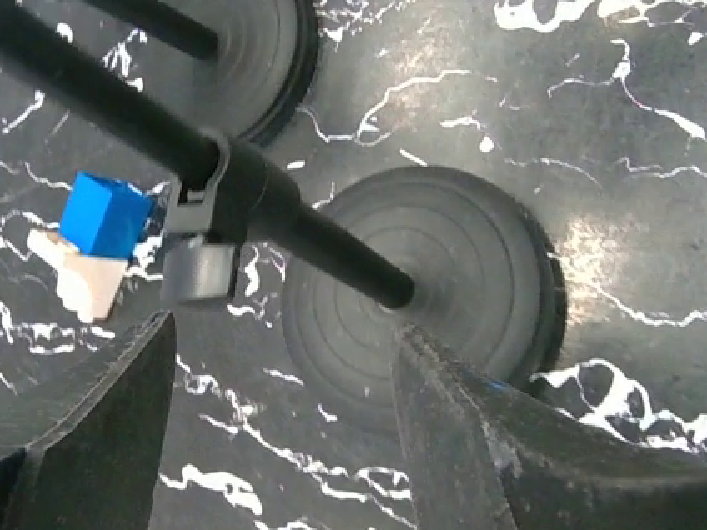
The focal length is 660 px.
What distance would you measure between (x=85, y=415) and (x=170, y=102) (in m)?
0.294

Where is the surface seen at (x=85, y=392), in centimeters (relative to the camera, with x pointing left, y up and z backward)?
(3.9, -1.9, -9.2)

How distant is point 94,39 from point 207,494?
0.290 meters

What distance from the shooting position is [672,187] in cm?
25.1

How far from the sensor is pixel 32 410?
8.6cm

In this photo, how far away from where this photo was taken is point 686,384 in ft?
0.803

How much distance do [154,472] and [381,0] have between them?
258 mm

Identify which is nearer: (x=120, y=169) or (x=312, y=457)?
(x=312, y=457)

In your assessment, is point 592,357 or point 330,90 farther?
point 330,90

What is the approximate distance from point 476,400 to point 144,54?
351 millimetres

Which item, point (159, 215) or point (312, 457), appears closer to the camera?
point (312, 457)

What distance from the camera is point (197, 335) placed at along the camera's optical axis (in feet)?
1.142

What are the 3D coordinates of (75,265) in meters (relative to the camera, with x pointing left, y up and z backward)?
(0.154, -0.001, -0.348)

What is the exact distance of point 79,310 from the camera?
14.70 inches

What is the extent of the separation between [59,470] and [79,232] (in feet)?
1.021

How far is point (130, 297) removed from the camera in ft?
1.227

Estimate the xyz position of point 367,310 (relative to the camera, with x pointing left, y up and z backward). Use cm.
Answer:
(-0.6, -2.0, -28.4)

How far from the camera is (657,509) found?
4.7 cm

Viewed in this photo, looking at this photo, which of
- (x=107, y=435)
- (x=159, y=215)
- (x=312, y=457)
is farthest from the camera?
(x=159, y=215)

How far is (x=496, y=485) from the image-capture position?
0.248 ft

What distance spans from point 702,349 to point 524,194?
0.086m

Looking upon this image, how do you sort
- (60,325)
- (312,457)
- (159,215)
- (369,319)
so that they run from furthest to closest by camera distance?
(60,325)
(159,215)
(312,457)
(369,319)

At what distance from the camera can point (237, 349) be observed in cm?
33.5
